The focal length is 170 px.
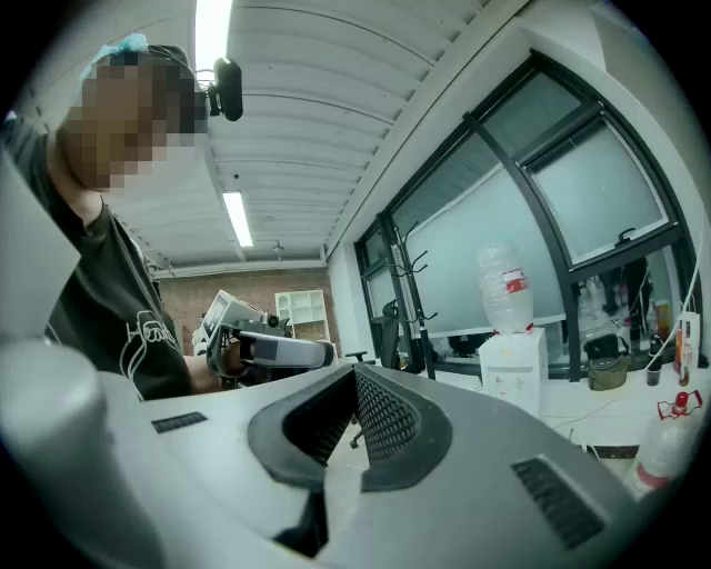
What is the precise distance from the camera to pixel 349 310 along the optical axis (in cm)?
303.2

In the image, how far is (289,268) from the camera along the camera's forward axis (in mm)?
3573

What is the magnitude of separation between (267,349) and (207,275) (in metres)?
4.17

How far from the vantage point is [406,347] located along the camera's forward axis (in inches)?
80.50

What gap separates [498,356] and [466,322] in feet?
2.78

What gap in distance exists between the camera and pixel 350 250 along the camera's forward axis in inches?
128.64

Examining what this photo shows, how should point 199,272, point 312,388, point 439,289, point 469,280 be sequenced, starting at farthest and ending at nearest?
point 199,272, point 439,289, point 469,280, point 312,388

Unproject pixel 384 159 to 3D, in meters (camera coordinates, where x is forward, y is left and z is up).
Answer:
(1.652, -0.345, 1.422)

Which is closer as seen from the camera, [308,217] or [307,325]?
[308,217]

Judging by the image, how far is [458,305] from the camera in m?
1.43

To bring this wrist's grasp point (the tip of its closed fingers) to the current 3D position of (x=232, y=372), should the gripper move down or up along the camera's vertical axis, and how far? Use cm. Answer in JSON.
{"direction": "down", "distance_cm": 4.4}

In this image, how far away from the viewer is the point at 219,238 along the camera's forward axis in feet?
8.05

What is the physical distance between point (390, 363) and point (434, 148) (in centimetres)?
219.5

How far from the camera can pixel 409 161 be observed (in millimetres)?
1596

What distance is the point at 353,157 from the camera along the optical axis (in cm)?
175.3

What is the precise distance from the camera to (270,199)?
210.4 cm

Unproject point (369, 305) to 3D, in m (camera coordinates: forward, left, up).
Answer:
(2.943, -0.258, -0.388)

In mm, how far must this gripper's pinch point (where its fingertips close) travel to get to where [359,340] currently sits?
2787

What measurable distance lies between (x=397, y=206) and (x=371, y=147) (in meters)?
0.85

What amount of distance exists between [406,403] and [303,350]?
99 millimetres

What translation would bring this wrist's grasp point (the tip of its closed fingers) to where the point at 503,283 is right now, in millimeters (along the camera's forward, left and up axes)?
(502, -678, 50)

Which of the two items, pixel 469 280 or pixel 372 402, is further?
pixel 469 280

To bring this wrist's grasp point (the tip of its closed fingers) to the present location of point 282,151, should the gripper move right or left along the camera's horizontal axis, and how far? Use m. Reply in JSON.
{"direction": "left", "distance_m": 0.780}

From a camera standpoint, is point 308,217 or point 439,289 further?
point 308,217

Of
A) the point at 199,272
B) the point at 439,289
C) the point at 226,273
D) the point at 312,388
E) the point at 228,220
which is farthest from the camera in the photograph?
the point at 226,273

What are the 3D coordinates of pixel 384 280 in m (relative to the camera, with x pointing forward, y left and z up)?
(2.547, -0.463, 0.040)

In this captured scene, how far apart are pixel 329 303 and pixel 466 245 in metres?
2.98
